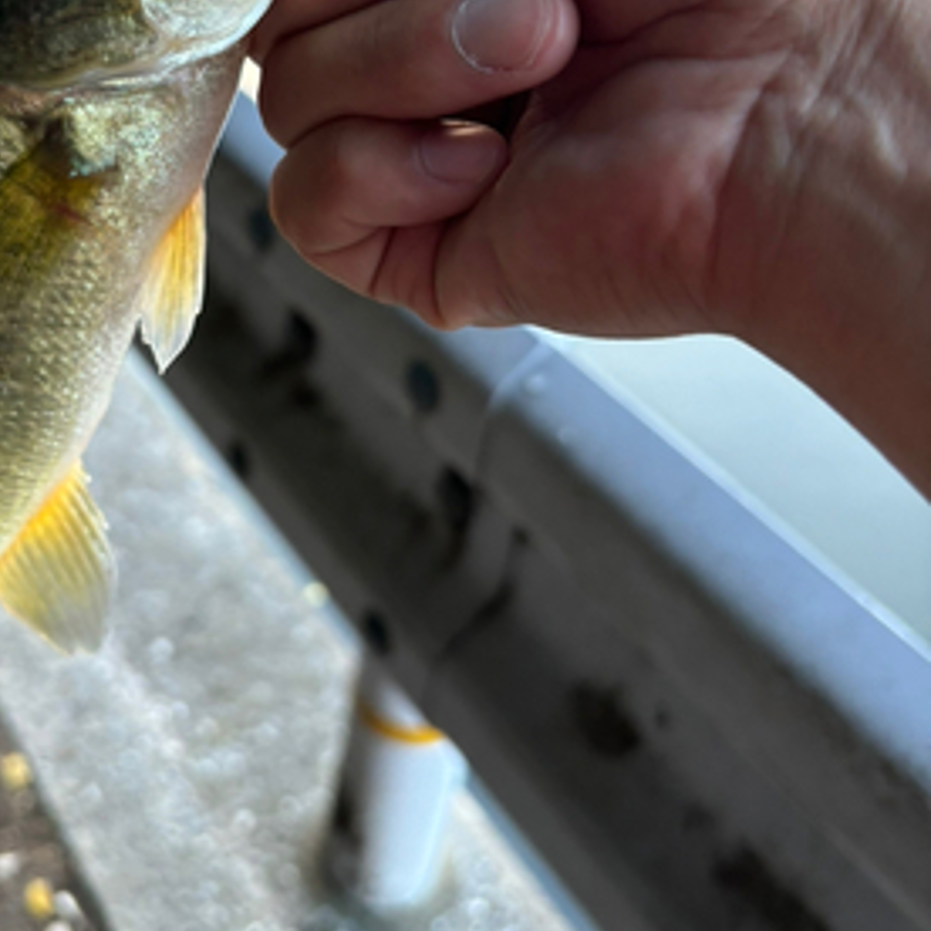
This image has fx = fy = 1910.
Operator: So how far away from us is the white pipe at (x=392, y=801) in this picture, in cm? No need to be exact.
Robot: 179 centimeters
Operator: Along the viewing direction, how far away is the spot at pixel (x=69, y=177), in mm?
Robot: 1175 millimeters
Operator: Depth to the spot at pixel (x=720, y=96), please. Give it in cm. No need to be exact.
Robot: 122 centimeters
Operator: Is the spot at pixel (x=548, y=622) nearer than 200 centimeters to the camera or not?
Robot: Yes
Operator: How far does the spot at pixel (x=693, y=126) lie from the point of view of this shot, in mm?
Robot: 1222 millimeters
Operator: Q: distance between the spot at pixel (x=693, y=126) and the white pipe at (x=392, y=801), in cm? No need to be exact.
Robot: 83 centimeters
